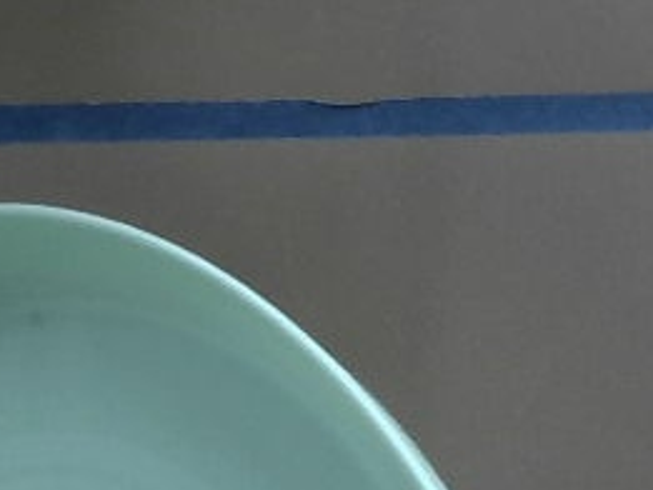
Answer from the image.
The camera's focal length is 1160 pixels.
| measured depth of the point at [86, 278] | 22.3 centimeters |
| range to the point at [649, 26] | 28.4 centimeters |
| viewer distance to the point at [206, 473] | 20.8 centimeters |
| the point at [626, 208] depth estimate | 27.8 centimeters |
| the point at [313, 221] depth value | 29.0 centimeters |
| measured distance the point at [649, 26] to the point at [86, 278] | 15.1 centimeters |
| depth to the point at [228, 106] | 29.8 centimeters |
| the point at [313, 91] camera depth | 29.5 centimeters |
